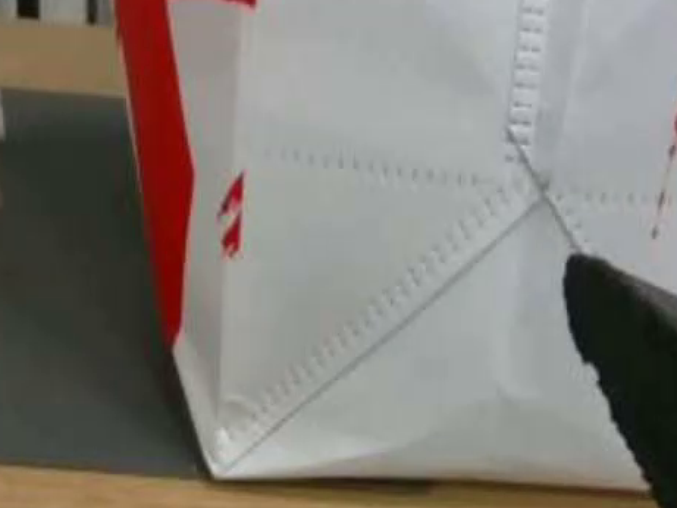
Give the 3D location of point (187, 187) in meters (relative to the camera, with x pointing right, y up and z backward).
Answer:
(-0.055, 0.018, -0.256)

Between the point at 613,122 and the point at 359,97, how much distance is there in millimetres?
83

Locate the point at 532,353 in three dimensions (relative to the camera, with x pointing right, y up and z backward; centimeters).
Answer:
(6.7, -2.6, -26.5)

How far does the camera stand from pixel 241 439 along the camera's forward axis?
0.261 metres

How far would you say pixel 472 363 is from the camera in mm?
262

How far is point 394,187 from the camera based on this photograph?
0.246m

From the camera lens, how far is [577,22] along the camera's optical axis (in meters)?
0.244

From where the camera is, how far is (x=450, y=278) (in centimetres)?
25.4

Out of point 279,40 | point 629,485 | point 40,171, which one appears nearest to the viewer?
point 279,40

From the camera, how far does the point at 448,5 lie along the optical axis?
23.7cm

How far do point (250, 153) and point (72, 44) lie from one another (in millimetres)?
608

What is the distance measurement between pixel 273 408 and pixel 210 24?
105mm

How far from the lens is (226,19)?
234 mm

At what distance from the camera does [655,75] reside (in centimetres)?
25.2

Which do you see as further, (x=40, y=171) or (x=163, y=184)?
(x=40, y=171)

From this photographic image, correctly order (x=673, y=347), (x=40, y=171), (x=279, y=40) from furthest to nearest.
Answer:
(x=40, y=171)
(x=279, y=40)
(x=673, y=347)

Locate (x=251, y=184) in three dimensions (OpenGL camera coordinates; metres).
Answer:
(-0.030, 0.018, -0.242)

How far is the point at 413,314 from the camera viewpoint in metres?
0.256

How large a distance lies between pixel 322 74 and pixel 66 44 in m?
0.616

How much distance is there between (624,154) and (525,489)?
10.4 centimetres

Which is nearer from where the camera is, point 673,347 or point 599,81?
point 673,347

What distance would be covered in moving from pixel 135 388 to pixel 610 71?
0.658 feet

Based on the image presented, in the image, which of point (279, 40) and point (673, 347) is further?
point (279, 40)
